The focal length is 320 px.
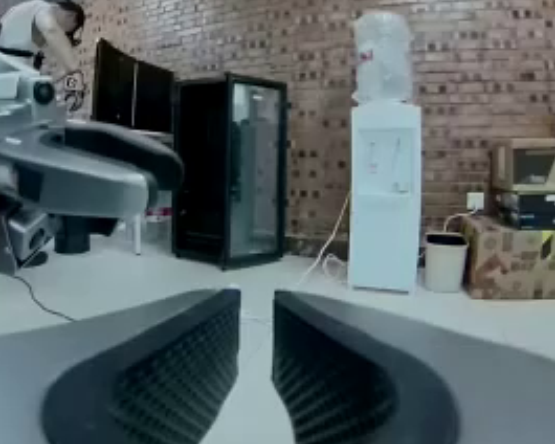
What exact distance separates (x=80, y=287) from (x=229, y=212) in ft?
2.699

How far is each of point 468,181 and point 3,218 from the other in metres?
1.888

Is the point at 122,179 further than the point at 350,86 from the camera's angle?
No

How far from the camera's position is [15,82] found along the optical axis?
0.158 metres

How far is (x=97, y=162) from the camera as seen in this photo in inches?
5.81

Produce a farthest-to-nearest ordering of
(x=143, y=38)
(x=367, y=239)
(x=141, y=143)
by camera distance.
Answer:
(x=143, y=38) → (x=367, y=239) → (x=141, y=143)

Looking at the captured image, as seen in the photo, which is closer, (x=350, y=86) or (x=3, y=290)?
(x=3, y=290)

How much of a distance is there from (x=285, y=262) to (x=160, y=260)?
2.401 feet

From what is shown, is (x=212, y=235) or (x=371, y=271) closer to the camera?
(x=371, y=271)

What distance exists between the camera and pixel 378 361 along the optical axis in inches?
3.06

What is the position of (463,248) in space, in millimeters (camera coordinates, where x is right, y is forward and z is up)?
(833, 1352, -148)

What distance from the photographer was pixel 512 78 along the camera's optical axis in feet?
4.556

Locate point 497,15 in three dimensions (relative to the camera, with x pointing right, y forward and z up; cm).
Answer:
(127.4, 132.4, 107.0)

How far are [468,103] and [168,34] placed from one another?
2158 millimetres

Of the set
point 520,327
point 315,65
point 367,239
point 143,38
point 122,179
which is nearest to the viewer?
point 122,179

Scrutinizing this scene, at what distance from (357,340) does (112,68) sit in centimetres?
192.6

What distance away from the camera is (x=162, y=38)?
2093mm

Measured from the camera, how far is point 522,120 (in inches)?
55.96

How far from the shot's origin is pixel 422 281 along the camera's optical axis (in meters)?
1.548

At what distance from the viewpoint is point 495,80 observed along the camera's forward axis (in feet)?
4.671

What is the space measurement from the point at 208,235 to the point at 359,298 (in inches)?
34.54

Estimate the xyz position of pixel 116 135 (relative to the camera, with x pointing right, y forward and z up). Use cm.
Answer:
(-11.3, 19.8, 5.6)

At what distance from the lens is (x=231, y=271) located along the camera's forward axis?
172.7 cm
